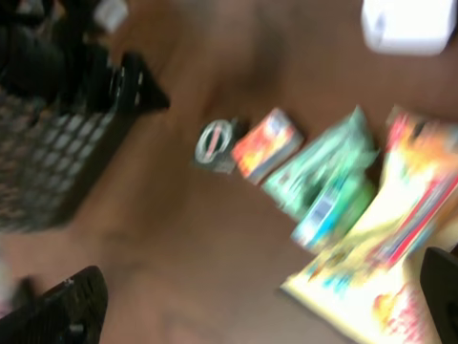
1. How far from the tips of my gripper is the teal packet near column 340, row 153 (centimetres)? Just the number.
22.7
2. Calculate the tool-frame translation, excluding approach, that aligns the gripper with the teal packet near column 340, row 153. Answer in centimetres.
right: 8.2, down: 3.8
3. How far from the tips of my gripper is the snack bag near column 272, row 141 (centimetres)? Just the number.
27.5
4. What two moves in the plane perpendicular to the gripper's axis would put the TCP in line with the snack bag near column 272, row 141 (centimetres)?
right: 2.0, down: 4.8
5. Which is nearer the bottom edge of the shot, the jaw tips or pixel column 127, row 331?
pixel column 127, row 331
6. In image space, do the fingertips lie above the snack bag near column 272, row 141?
no
